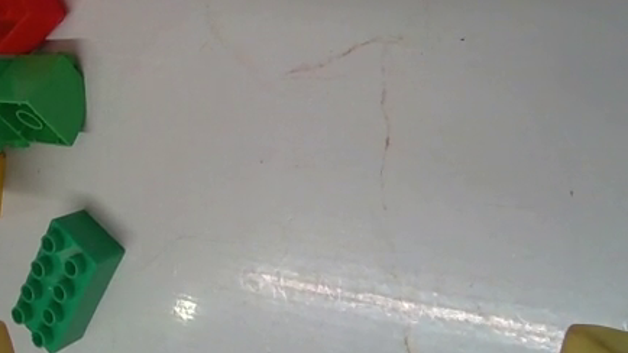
<question>Does the green brick near (80, 256) measure wider than 3.4 inches across? Format: JSON</question>
<answer>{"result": false}</answer>
